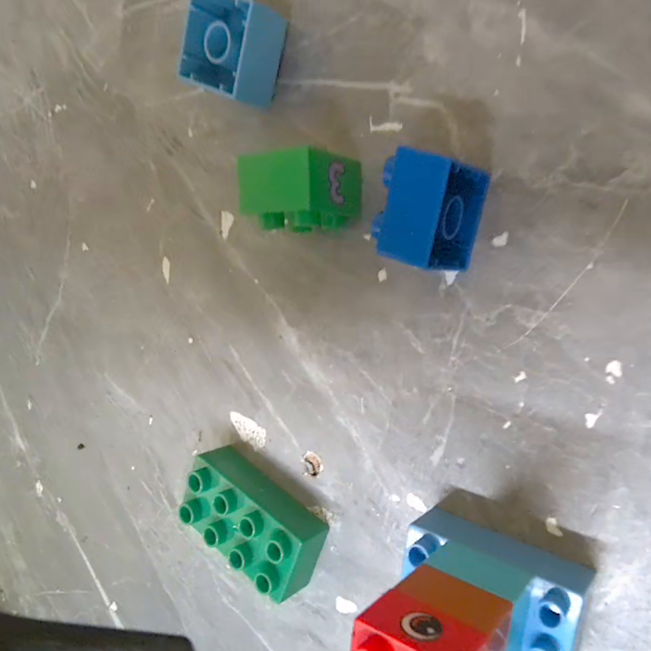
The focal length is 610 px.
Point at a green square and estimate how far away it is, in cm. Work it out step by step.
Position in the image: (243, 515)
Opposite edges: (221, 554), (280, 487)
Apparent span = sqrt((280 - 221)**2 + (554 - 487)**2) = 89 px
Real span ~ 3.8 cm
Distance = focal length * real span / apparent span = 610 * 3.8 / 89 = 26.0 cm
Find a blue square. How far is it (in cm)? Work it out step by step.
Position in the image: (231, 48)
Opposite edges: (184, 37), (281, 57)
Apparent span = sqrt((281 - 184)**2 + (57 - 37)**2) = 99 px
Real span ~ 3.7 cm
Distance = focal length * real span / apparent span = 610 * 3.7 / 99 = 22.8 cm
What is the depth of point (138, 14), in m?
0.274
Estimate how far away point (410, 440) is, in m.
0.237
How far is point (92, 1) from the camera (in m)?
0.286
